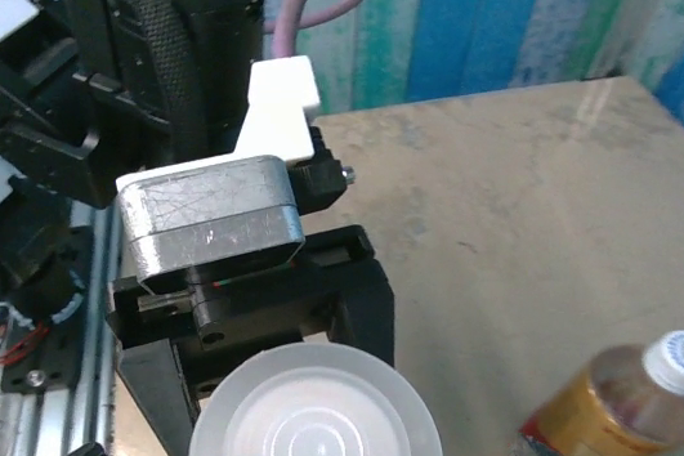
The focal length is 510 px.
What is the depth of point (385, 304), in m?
0.18
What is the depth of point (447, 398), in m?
0.44
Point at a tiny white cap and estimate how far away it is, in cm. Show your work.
Position in the image: (682, 361)
Edge pixels: (677, 331), (677, 396)
Size in pixels = 396 - 331 = 65 px
Actual size ≈ 3.3 cm
Depth = focal length × actual size / size in pixels = 510 × 3.3 / 65 = 25.9 cm
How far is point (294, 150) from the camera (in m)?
0.13
